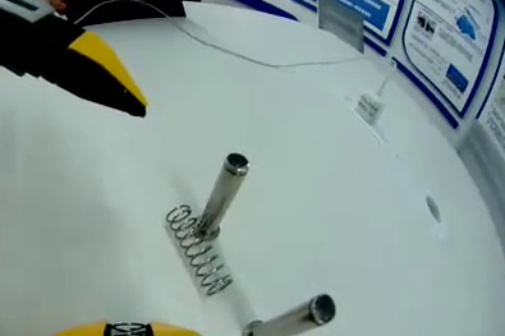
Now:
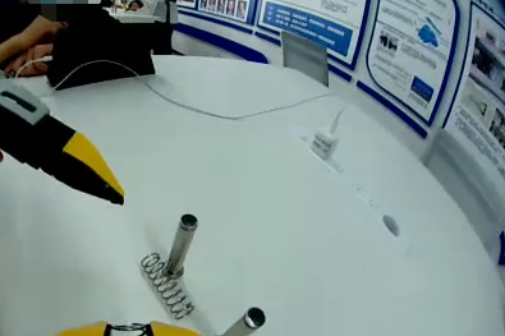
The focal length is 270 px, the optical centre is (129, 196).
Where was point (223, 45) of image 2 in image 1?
[255, 5]
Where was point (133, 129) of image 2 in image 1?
[162, 66]
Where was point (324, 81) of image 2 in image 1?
[360, 50]
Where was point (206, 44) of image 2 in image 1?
[238, 3]
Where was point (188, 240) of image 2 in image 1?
[233, 190]
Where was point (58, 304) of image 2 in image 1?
[57, 266]
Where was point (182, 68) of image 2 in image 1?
[215, 14]
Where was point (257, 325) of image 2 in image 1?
[325, 319]
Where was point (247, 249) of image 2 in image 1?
[294, 212]
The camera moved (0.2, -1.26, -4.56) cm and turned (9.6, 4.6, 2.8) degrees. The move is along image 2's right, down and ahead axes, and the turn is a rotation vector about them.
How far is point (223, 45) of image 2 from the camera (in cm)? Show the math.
In image 1: (255, 5)
Lens distortion: too large to triangulate
Estimated depth ~ 277.0 cm
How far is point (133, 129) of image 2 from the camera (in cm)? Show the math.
In image 1: (162, 66)
Lens distortion: too large to triangulate
Estimated depth ~ 35.8 cm
